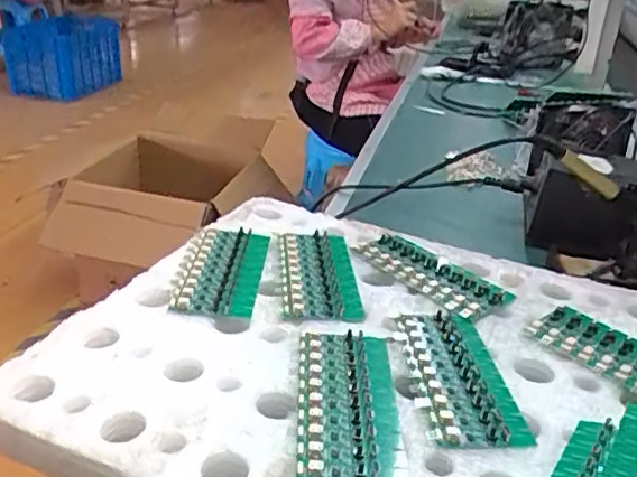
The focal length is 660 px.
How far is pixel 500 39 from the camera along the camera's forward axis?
1615 millimetres

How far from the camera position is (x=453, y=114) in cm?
127.9

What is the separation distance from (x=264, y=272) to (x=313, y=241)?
0.071 meters

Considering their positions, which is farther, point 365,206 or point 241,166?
point 241,166

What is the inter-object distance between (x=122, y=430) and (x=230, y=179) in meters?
1.554

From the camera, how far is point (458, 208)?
31.08 inches

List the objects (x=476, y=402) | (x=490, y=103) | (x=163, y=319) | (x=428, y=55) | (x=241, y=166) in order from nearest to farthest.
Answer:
(x=476, y=402), (x=163, y=319), (x=490, y=103), (x=428, y=55), (x=241, y=166)

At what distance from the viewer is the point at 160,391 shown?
42.1 centimetres

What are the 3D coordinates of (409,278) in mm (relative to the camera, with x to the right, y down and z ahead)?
(78, 34, 562)

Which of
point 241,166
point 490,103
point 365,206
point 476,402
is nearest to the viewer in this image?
point 476,402

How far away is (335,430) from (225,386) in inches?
3.20

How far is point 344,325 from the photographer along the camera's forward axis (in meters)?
0.490

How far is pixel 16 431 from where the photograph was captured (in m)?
0.383

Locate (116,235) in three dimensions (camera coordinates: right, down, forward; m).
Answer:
(-0.494, -0.007, 1.615)

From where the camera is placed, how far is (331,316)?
0.505 m

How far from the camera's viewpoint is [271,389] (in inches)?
16.84

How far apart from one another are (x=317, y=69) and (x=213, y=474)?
1587mm

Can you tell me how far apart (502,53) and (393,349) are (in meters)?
1.282

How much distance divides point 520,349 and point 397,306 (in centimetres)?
10.0

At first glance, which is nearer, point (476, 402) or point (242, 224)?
point (476, 402)

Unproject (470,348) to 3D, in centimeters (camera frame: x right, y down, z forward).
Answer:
(11.0, 8.0, 48.0)

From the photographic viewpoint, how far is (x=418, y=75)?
1.480 m

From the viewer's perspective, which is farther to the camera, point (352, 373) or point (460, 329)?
point (460, 329)
